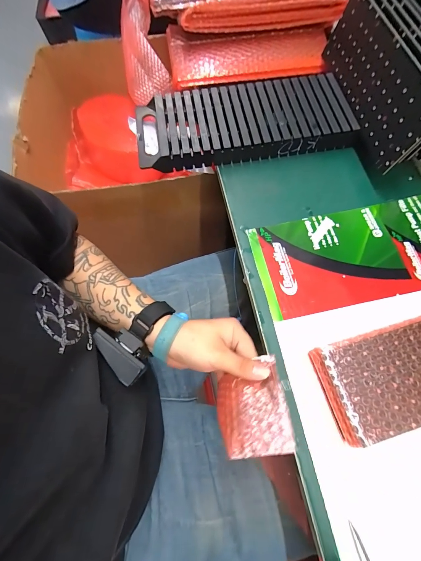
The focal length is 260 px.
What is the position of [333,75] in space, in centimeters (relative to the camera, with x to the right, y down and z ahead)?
(21.3, -35.2, 45.6)

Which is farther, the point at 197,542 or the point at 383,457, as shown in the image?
the point at 197,542

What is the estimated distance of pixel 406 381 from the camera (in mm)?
267

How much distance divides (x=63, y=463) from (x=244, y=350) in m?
0.194

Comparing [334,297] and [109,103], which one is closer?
[334,297]

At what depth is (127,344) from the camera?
29.9cm

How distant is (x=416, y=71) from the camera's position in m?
0.327

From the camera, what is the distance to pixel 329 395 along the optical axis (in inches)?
10.79

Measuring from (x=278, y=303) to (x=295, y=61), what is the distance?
0.461 metres

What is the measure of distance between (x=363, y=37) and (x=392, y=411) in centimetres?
51.6

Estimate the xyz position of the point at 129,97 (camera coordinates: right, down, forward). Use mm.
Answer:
(-255, -578, 863)

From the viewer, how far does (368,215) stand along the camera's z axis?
1.232ft

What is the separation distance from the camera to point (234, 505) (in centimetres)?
36.3

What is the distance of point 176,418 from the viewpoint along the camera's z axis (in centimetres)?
39.7

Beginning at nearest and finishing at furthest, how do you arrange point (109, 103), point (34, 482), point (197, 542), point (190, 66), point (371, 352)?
point (34, 482) → point (371, 352) → point (197, 542) → point (190, 66) → point (109, 103)

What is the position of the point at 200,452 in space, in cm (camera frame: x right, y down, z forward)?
(-1.4, 25.7, 38.9)

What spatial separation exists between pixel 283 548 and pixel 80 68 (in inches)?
56.86

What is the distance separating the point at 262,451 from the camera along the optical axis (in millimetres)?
244

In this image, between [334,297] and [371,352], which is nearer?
[371,352]

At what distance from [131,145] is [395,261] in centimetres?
82.4

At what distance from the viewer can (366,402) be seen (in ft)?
0.856

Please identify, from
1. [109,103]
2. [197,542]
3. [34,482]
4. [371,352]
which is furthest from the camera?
[109,103]

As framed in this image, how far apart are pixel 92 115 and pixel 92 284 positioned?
0.856m
